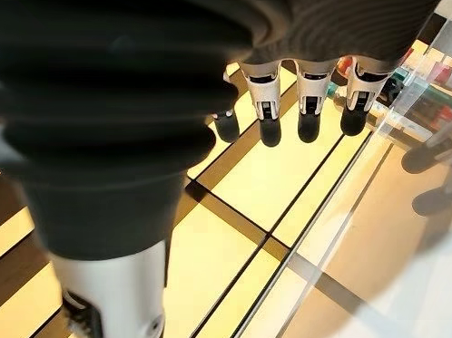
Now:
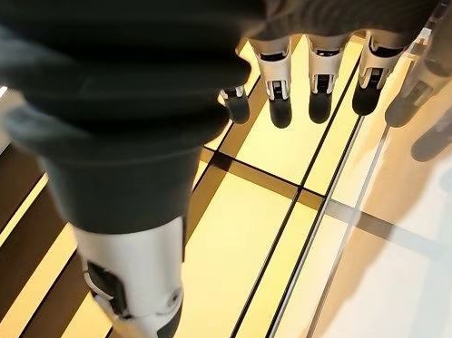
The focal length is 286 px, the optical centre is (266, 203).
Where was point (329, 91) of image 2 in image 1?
moved
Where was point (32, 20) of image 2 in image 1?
on the gripper
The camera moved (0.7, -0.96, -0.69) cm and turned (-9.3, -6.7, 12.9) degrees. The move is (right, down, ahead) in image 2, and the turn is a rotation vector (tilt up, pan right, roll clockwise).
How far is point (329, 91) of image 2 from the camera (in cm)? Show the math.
In image 1: it moved, so can't triangulate
Depth ≈ 15.1 cm
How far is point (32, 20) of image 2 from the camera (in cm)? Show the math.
In image 1: it moves with the camera, so can't triangulate
Depth ≈ 4.1 cm
